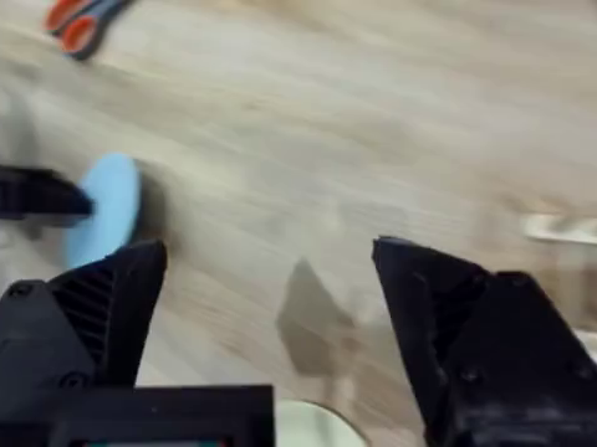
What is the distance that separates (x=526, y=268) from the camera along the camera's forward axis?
1.010ft

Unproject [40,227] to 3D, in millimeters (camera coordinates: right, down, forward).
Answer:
(-259, 4, 439)

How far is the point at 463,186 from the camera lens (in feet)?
1.079

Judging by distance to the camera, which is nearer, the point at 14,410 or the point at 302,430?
the point at 14,410

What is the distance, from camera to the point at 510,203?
0.318m

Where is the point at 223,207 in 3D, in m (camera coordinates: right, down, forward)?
(-0.064, -0.013, 0.382)

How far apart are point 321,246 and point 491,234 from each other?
0.388ft

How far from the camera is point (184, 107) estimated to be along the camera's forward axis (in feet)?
1.348

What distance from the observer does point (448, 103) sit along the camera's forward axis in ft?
1.123

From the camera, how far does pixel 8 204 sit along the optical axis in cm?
34.8

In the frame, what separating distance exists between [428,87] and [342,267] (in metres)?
0.151

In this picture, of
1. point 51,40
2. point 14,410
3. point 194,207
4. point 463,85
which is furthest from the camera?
point 51,40

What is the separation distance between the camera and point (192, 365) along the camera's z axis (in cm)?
36.6

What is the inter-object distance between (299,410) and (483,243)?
0.573 ft

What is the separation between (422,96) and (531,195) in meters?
0.105

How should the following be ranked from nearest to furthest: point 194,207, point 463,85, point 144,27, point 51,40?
point 463,85, point 194,207, point 144,27, point 51,40

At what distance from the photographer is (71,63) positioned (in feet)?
1.518

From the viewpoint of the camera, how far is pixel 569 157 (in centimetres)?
31.3

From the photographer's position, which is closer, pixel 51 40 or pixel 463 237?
pixel 463 237

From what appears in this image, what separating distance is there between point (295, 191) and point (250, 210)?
0.041 metres

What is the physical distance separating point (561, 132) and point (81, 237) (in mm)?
394

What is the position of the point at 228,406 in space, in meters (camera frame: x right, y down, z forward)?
(-0.016, 0.040, 0.100)
